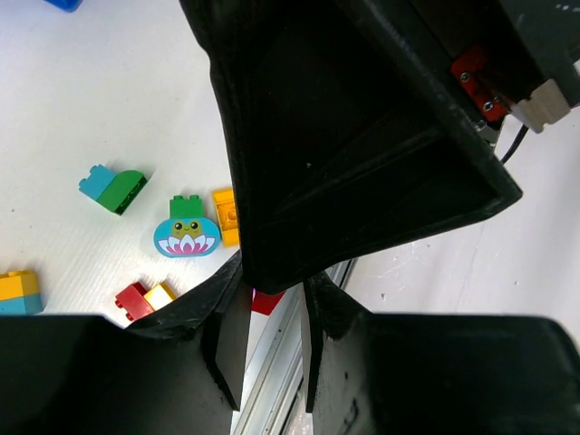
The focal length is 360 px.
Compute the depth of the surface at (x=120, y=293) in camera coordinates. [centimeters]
Close to 33.4 centimeters.
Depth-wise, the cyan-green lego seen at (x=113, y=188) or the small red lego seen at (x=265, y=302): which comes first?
The small red lego is closer to the camera.
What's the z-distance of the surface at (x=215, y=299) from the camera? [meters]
Maybe 0.092 meters.
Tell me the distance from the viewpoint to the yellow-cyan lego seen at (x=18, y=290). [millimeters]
I'd say 314 millimeters.
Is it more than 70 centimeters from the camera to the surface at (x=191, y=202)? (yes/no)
No
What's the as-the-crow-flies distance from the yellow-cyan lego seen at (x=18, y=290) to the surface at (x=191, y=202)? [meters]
Best guess: 0.170 meters.
